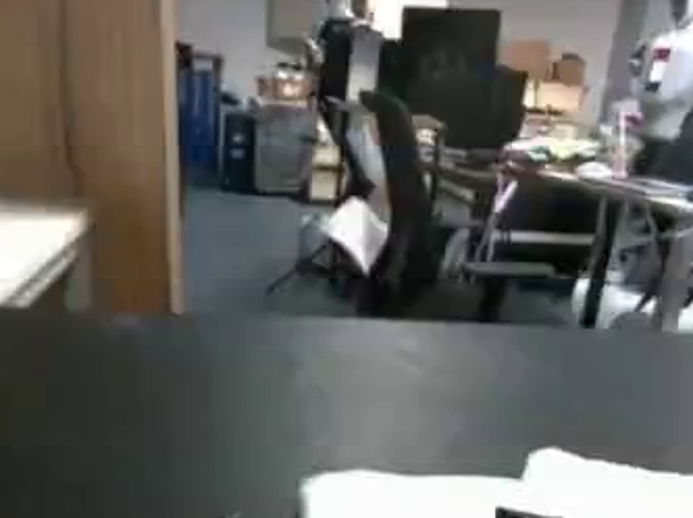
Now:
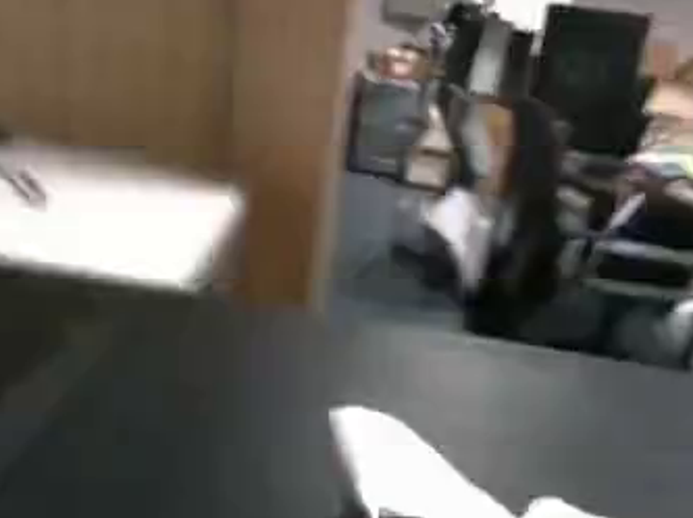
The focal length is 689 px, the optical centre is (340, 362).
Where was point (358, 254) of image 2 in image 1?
[264, 272]
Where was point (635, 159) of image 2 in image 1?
[508, 148]
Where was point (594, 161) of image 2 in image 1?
[470, 155]
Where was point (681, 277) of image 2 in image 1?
[572, 256]
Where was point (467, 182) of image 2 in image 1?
[362, 191]
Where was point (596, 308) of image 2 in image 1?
[478, 290]
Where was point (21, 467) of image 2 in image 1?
out of view
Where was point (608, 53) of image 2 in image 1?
[465, 49]
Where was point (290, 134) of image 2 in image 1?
[129, 149]
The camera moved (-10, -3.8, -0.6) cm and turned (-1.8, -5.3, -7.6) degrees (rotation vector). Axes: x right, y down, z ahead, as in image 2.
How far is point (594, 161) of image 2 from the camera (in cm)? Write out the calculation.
In image 1: (470, 155)
Lens distortion: small
Corrected for the turn = (470, 155) rotated by (1.8, 5.3, 7.6) degrees = (568, 150)
Shift in x = 568 - 594 = -26 px
Pixels from centre = 568 - 340 = 228 px
Depth = (focal length × move right - pixels from centre × move ahead) / shift = (689 × (-10) - 228 × (-0.6)) / (-26) = (-6890 - (-136.8)) / (-26) = -6753.2 / (-26) = 259.7 cm
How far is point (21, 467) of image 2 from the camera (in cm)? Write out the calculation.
In image 1: out of view, so can't triangulate
Estimated depth ≈ 34.7 cm
